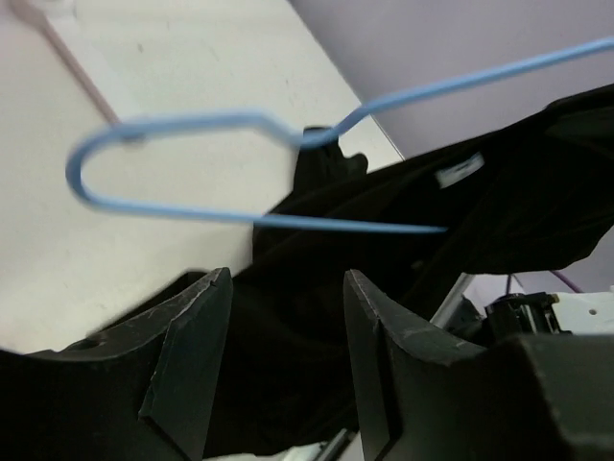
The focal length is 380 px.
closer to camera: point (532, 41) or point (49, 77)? point (49, 77)
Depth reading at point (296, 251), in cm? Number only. 26.2
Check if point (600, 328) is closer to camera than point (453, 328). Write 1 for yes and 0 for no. 1
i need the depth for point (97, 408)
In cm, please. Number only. 5.6
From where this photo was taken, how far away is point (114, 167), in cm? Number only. 38.3
